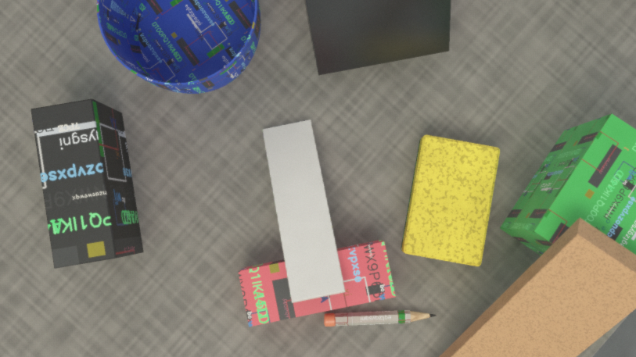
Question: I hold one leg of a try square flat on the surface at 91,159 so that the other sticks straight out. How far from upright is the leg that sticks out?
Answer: 0 deg.

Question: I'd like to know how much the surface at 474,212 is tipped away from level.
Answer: 0 deg.

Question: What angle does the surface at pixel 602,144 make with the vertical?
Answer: 90 deg.

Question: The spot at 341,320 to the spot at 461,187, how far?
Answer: 14.4 centimetres.

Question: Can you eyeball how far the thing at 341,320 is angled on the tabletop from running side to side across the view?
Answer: 2 deg.

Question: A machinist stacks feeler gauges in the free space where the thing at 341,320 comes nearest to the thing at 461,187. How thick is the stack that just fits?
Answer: 4.5 centimetres.

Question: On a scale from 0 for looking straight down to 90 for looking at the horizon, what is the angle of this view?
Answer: 3 deg.

